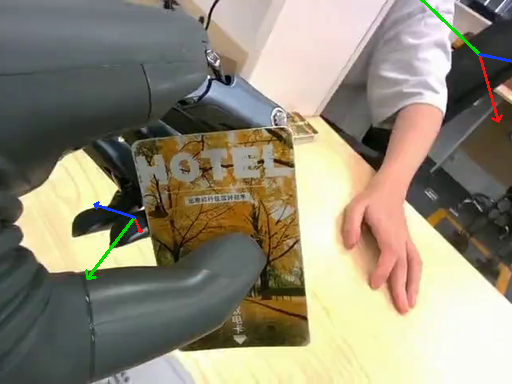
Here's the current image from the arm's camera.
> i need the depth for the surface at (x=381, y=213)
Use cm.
38.8cm
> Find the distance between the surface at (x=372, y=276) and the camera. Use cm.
35.3cm
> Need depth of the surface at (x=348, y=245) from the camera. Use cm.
37.4cm
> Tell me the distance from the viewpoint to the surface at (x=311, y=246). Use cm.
35.3cm
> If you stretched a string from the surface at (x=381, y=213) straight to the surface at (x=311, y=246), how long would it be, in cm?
9.6cm
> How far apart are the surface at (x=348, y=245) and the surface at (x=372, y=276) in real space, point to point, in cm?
4.0cm
